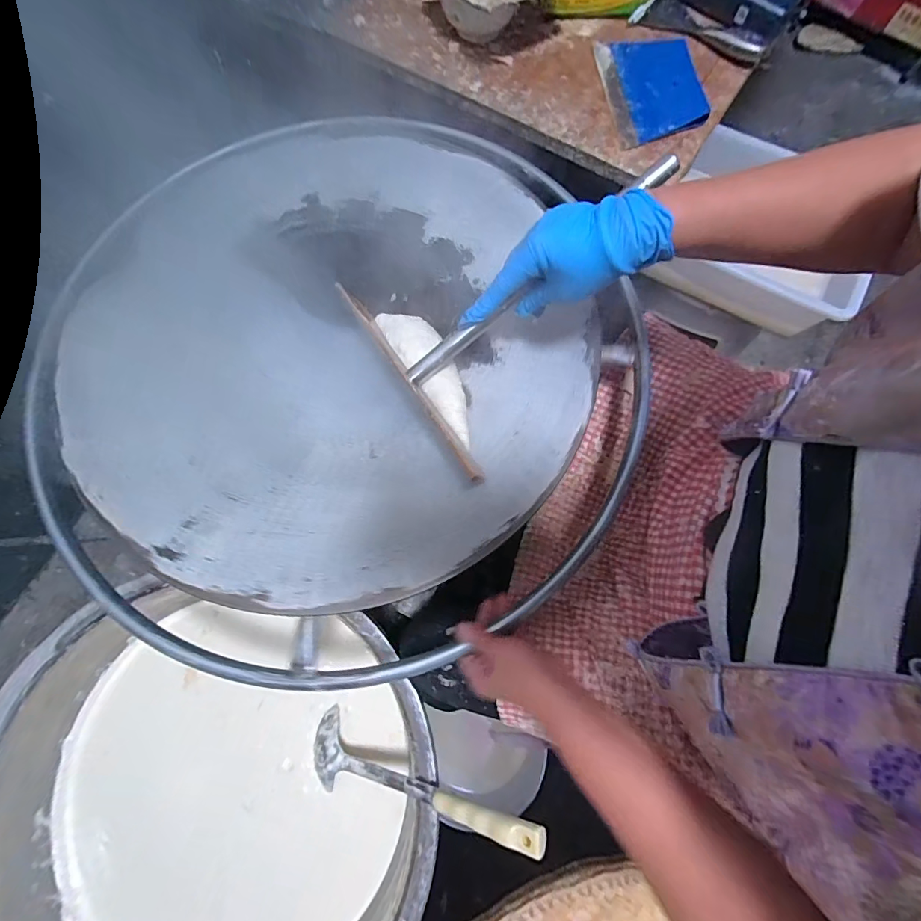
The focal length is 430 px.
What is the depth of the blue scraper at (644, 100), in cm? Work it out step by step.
Edge pixels: (629, 41), (662, 139)
Actual size ≈ 14.3 cm
Size in the image = √((662 − 629)² + (139 − 41)²) = 103 px
Distance from the camera = focal length × actual size ÷ size in the image = 430 × 14.3 ÷ 103 = 59.7 cm
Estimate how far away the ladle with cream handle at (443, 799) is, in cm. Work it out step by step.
Edge pixels: (316, 728), (542, 859)
Actual size ≈ 30.3 cm
Size in the image = √((542 − 316)² + (859 − 728)²) = 261 px
Distance from the camera = focal length × actual size ÷ size in the image = 430 × 30.3 ÷ 261 = 49.9 cm
